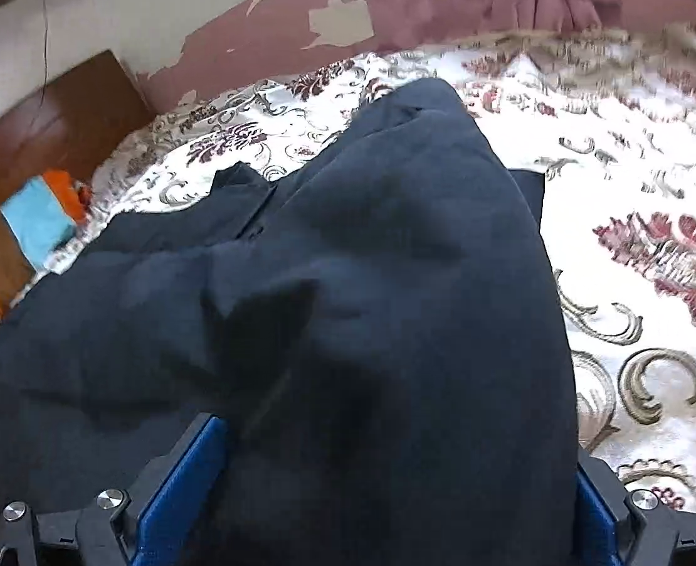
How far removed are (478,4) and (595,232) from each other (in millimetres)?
928

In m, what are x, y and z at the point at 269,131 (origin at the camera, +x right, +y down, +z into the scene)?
(-0.126, -0.241, 0.572)

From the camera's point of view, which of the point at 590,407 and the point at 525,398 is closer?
the point at 525,398

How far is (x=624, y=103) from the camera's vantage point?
0.386 metres

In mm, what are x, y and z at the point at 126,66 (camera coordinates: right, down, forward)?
(-972, -957, 1277)

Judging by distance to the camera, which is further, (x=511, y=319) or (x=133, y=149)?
(x=133, y=149)

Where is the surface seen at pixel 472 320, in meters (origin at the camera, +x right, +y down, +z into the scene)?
(0.028, 0.008, 0.084)

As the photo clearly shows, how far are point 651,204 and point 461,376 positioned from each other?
26.9 cm

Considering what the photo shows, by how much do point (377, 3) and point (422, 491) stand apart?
117.8 centimetres

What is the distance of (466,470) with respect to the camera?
0.073 meters

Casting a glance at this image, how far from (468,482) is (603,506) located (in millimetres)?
32

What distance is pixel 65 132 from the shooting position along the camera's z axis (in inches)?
41.67

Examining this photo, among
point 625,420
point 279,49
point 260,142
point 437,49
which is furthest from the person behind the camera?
point 279,49

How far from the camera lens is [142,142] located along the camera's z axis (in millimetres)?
1207

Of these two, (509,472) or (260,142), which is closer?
(509,472)

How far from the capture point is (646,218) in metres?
0.211

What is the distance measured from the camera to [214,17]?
1069 millimetres

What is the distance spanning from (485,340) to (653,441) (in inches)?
3.96

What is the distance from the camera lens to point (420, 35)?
0.901 metres

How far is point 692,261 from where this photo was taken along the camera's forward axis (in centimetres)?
17.9

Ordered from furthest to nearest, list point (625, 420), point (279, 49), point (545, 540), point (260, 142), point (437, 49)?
point (279, 49), point (437, 49), point (260, 142), point (625, 420), point (545, 540)

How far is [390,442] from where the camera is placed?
79 millimetres
